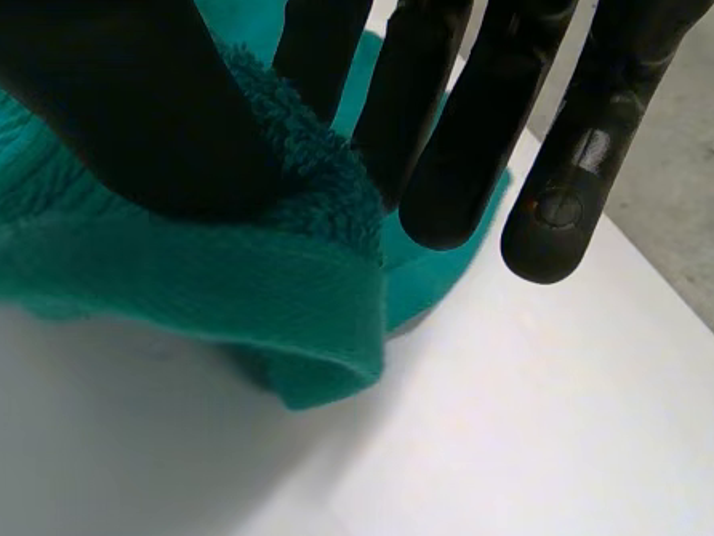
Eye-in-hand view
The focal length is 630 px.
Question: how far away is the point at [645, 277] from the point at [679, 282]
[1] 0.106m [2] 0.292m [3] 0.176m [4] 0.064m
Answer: 4

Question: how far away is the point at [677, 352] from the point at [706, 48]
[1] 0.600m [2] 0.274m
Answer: 2

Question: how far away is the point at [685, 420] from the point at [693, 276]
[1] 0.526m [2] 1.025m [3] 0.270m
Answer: 3

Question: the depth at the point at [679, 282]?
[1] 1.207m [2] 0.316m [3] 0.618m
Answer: 3

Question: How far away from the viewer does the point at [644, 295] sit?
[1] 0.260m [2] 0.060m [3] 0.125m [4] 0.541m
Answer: 4

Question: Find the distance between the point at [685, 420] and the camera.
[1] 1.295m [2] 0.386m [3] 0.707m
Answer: 2

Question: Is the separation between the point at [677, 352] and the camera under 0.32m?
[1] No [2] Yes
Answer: 1

